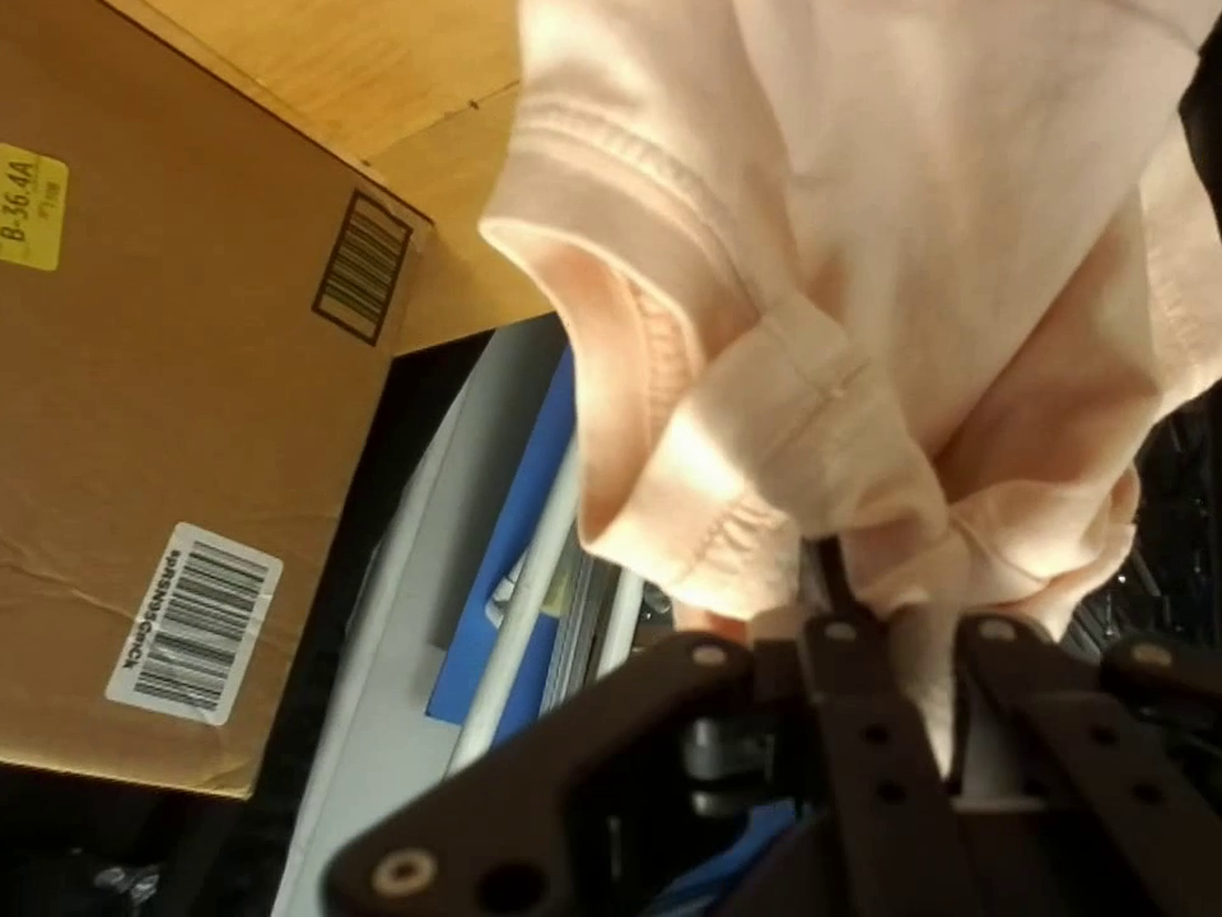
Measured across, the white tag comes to 5 centimetres.
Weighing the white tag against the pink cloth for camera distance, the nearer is the pink cloth.
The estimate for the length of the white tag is 8 centimetres.
